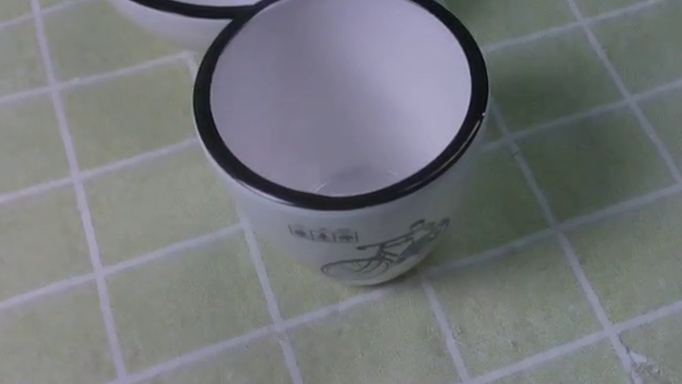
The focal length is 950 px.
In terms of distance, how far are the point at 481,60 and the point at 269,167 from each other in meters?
0.066

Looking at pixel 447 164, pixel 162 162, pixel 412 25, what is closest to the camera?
pixel 447 164

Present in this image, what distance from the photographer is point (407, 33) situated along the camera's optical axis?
0.269m

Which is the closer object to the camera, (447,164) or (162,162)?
(447,164)

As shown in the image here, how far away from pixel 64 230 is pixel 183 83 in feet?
0.221

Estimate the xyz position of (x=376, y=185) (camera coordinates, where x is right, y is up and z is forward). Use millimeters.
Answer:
(12, 2, 312)

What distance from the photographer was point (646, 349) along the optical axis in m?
0.282

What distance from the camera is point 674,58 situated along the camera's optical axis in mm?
339

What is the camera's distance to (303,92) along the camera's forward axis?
0.282 m

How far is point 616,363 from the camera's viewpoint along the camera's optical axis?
0.920ft

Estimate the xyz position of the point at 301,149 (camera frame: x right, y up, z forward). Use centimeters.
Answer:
(-1.1, 1.3, 28.9)

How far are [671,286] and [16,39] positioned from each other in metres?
0.252

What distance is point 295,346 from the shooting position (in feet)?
0.971

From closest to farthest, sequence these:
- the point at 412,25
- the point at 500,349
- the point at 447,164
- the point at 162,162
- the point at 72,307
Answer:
1. the point at 447,164
2. the point at 412,25
3. the point at 500,349
4. the point at 72,307
5. the point at 162,162

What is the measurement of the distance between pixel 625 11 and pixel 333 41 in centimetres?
13.6

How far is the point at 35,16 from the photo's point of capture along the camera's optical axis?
0.379m

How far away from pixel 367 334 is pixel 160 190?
0.089 m

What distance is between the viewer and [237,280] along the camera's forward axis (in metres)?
0.310

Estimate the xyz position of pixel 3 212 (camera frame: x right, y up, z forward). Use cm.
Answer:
(-11.0, -0.7, 33.3)

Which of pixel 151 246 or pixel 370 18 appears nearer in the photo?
pixel 370 18

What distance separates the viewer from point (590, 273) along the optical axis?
0.297m

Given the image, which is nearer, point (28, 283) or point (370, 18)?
point (370, 18)

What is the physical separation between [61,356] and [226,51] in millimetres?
111
